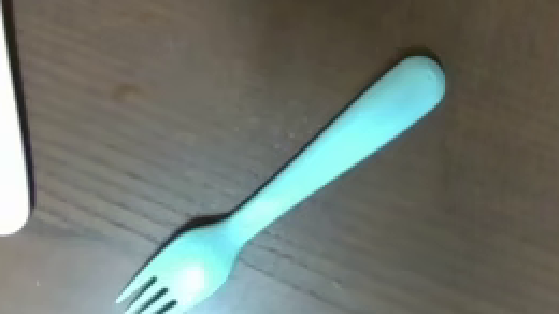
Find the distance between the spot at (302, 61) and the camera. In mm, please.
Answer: 279
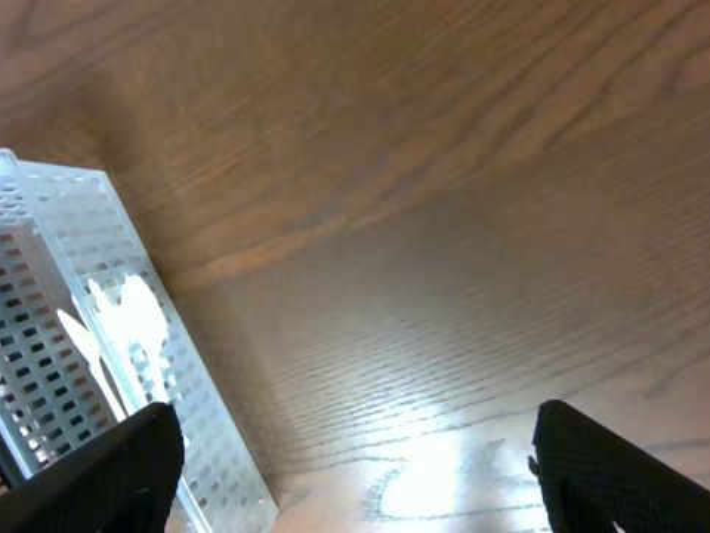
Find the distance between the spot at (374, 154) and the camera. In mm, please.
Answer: 329
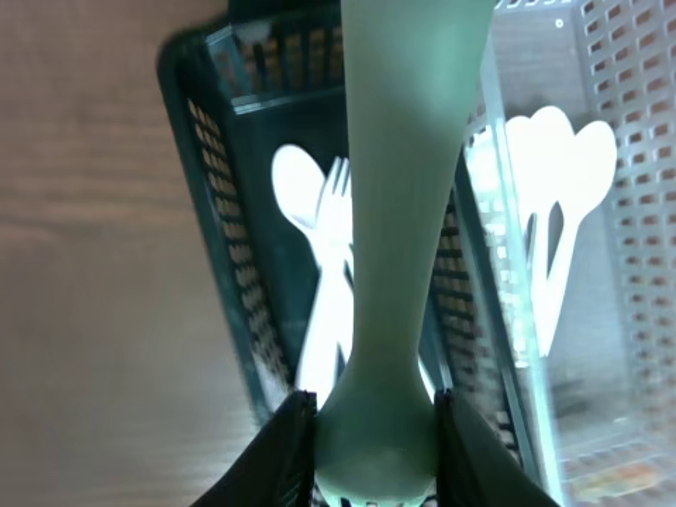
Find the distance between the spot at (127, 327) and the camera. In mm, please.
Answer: 293
